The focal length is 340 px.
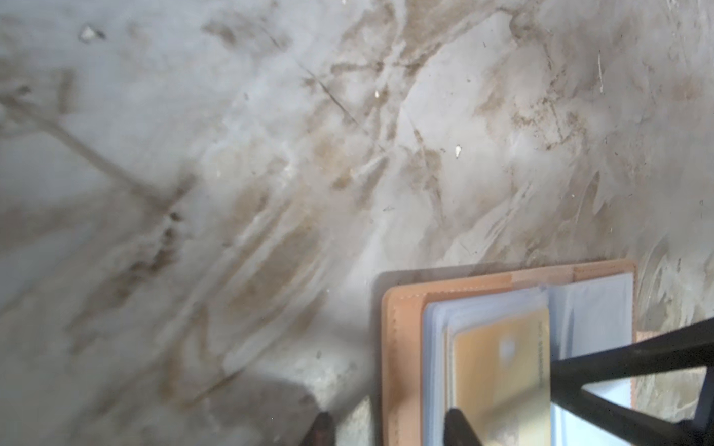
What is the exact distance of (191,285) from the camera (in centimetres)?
8.6

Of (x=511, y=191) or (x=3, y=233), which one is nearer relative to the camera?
(x=3, y=233)

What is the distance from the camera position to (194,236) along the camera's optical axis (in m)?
0.086

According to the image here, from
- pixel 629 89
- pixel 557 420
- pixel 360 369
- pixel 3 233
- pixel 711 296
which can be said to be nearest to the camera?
pixel 3 233

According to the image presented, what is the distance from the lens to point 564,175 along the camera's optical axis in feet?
0.508

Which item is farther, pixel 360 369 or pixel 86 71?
pixel 360 369

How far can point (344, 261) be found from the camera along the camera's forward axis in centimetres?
10.3

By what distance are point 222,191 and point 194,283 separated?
2.2 centimetres

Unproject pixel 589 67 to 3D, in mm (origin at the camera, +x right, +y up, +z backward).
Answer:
(118, 73, -165)

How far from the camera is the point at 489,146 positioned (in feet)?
0.434

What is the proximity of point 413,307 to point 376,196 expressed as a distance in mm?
35

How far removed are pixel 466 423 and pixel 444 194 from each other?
0.069m

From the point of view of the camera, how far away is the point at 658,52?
0.660 feet

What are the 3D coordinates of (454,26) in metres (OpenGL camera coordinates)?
(0.036, 0.067, -0.125)

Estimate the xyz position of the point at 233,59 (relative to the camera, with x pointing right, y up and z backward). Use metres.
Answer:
(-0.030, 0.038, -0.091)

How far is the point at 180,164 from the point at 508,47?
0.421 feet

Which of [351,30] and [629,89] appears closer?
[351,30]

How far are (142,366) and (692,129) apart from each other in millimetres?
338

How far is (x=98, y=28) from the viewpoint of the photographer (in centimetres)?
8.0

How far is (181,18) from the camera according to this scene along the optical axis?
0.086 m

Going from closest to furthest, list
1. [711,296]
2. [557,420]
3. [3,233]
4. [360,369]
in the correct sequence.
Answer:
[3,233] < [360,369] < [557,420] < [711,296]

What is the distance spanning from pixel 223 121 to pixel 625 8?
0.224 meters

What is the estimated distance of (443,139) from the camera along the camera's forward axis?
12.2cm
